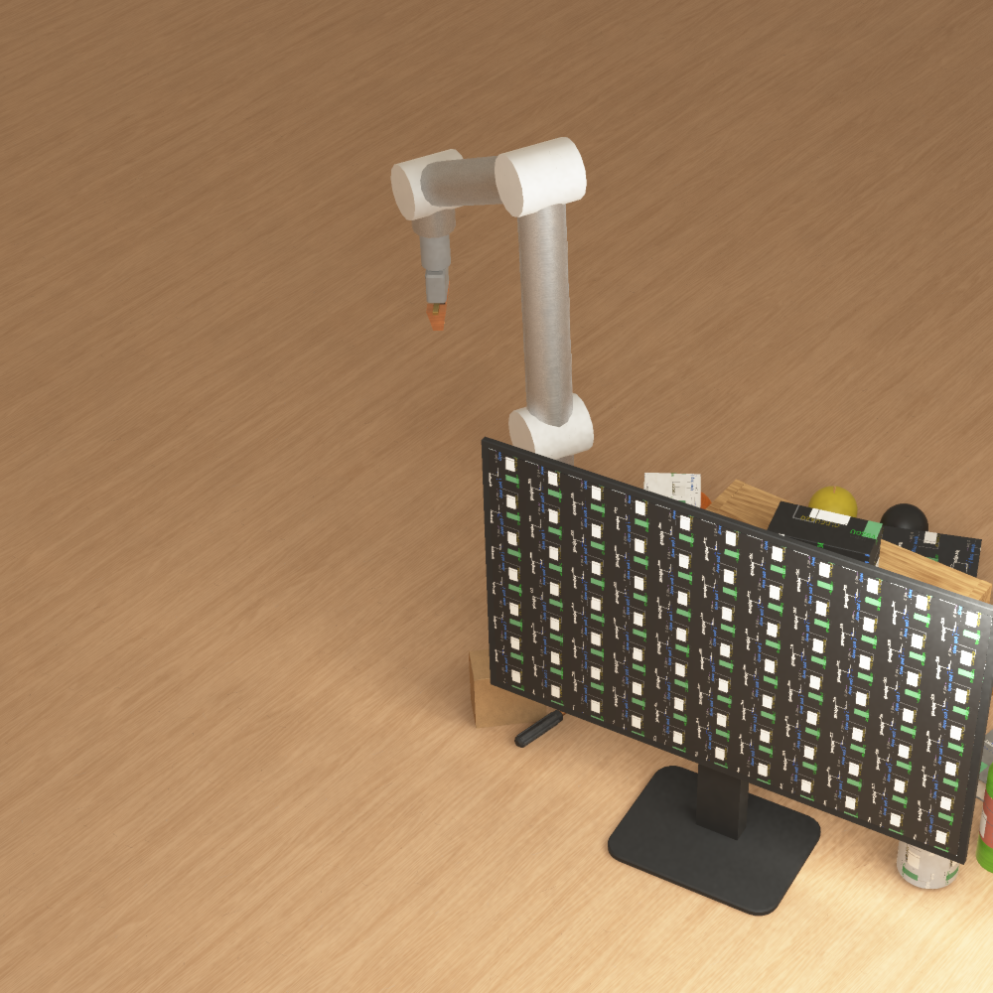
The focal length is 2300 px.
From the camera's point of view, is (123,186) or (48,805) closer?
(48,805)

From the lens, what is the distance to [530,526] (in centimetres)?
260.8

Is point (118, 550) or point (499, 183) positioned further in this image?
point (118, 550)

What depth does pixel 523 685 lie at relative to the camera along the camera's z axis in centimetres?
277.4

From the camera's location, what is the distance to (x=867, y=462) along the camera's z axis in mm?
3324

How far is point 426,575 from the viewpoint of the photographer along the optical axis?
3.156 meters

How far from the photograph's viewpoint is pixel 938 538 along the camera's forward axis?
309.3cm

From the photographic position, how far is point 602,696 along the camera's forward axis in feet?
8.896

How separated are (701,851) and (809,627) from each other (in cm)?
39.9

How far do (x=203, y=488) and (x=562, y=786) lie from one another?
0.786 metres

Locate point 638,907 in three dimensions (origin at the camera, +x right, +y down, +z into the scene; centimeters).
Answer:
(16.5, 47.9, 268.8)

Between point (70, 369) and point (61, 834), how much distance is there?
975 millimetres

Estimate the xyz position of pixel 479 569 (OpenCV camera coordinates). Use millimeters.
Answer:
(-24, 100, 3162)

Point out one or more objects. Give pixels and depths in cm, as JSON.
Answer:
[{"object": "screwdriver", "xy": [538, 728], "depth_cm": 289.8}]

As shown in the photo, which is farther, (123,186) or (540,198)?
(123,186)

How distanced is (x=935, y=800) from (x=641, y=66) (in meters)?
2.075

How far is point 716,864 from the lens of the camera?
2.723m

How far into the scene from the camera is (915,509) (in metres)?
3.137
